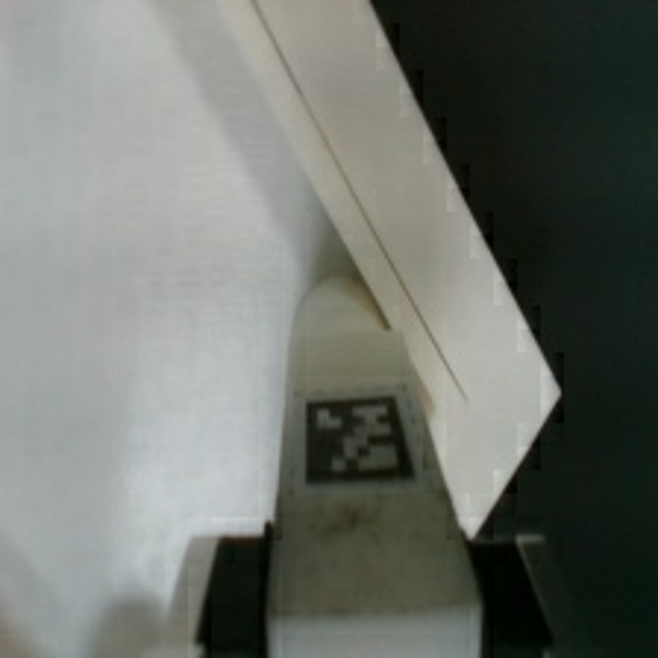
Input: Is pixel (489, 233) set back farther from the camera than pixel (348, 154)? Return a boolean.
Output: true
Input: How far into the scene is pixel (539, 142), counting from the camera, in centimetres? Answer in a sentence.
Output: Pixel (539, 142) sits about 15.2 cm away.
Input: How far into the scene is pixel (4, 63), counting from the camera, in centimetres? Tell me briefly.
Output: Close to 13.3 cm.
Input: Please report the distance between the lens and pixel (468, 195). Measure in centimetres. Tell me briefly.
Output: 15.3 cm.
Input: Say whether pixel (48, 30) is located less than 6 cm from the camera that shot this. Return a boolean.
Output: false
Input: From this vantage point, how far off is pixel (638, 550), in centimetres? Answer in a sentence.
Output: Pixel (638, 550) sits about 18.1 cm away.
